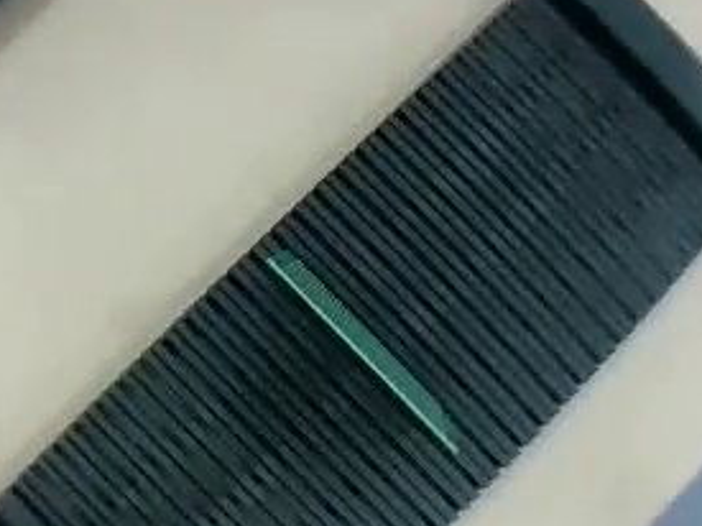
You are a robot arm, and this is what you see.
Prompt: Quick one: depth of point (588, 468)?
(A) 499 mm (B) 797 mm
Response: A

Prompt: Straight-line distance, the BCB at (361, 348) to point (294, 62)?
(A) 489 mm (B) 96 mm (C) 285 mm (D) 166 mm
Response: D

Prompt: How far back from the lens is the BCB at (361, 348)?
(A) 948 mm (B) 468 mm (C) 231 mm
Response: B

Prompt: How far does the rack at (514, 190) lie from the point of view of this shot?
(A) 346 mm (B) 490 mm
Response: B

